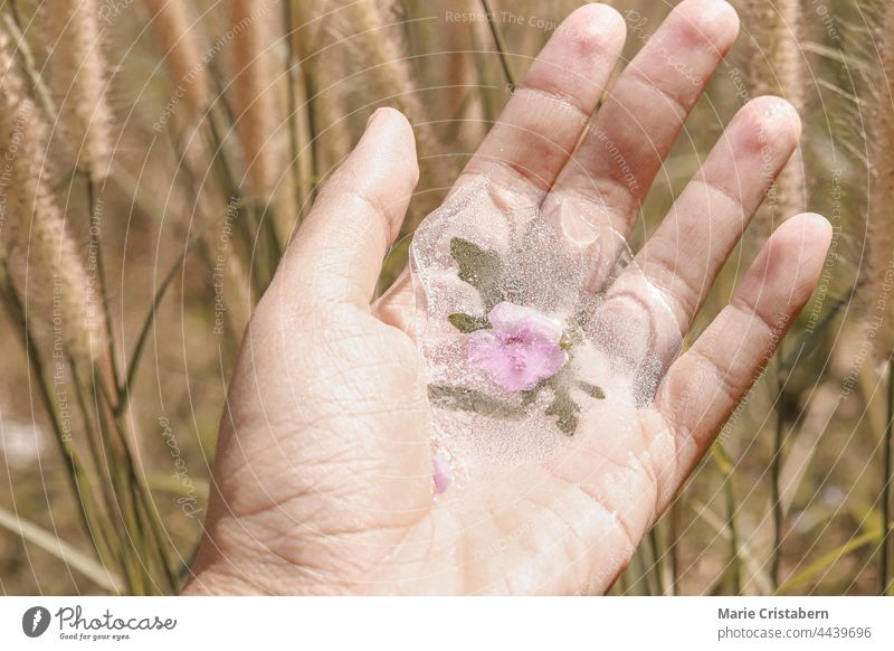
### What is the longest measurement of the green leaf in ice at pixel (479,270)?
around 17 mm

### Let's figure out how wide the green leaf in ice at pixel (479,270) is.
around 10 mm

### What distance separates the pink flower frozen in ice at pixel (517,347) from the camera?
around 245 mm

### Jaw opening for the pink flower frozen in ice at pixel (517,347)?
around 22 mm

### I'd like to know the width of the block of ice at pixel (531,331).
around 65 mm

